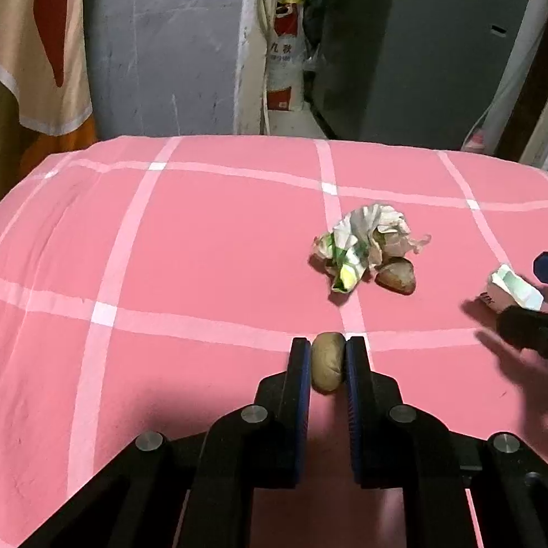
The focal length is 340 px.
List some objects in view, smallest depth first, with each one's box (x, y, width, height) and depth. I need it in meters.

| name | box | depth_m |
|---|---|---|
| brown stone | [311, 332, 34, 61] | 0.121 |
| crumpled paper | [313, 203, 118, 90] | 0.147 |
| brown stone | [375, 257, 41, 38] | 0.158 |

